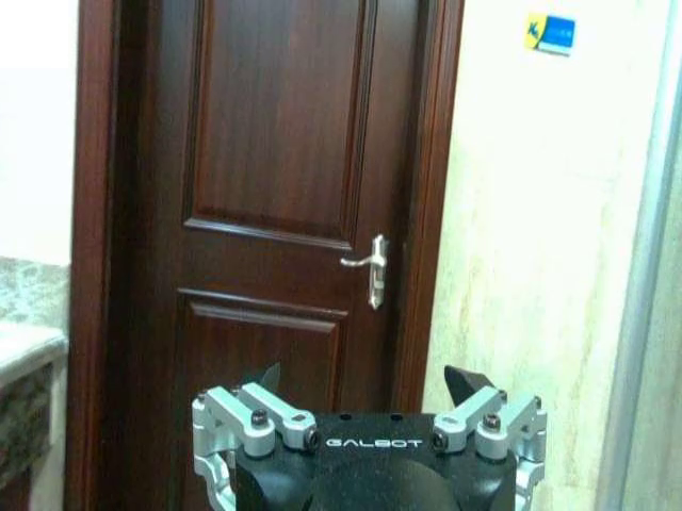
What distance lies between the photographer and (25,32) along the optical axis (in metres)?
0.739

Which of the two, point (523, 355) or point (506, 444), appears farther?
point (523, 355)

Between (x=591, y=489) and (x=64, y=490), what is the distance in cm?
124.7

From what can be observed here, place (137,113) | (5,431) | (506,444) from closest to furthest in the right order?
(506,444) < (5,431) < (137,113)

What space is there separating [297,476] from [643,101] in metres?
1.068

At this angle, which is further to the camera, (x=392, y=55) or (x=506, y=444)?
(x=392, y=55)

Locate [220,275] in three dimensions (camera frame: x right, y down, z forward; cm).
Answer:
(-32.1, 3.2, 86.9)

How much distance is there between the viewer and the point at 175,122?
842 mm

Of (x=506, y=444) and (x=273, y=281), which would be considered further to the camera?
(x=273, y=281)

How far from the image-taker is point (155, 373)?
87.1 centimetres

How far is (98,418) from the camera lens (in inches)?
30.58

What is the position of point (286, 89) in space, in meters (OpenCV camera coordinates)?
(-0.153, -0.315, 0.861)

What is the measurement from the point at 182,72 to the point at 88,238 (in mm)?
359

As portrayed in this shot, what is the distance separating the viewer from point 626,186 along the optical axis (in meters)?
0.834

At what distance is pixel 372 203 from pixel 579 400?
24.76 inches

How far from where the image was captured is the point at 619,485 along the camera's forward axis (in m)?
0.827

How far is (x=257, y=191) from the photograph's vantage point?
34.14 inches

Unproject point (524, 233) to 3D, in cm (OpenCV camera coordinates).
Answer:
(42.3, -4.4, 82.3)

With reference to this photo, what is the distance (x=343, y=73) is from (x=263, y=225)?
0.349 metres

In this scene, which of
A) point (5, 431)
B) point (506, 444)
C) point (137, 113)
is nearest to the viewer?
point (506, 444)

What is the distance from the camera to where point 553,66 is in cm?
80.9

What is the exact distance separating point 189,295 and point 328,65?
21.94 inches

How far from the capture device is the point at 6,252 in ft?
2.447
